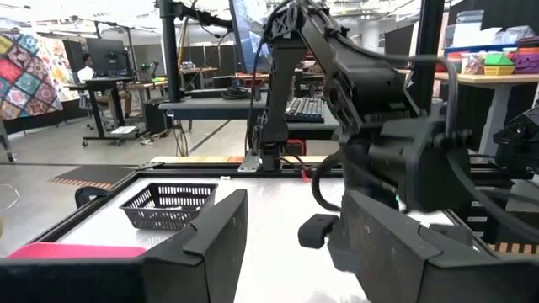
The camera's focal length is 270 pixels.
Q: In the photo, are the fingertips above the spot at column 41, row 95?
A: no
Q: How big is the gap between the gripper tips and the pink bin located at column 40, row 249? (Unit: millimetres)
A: 430
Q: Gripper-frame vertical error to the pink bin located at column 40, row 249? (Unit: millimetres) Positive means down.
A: 192
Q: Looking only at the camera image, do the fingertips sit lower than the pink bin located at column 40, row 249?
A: no
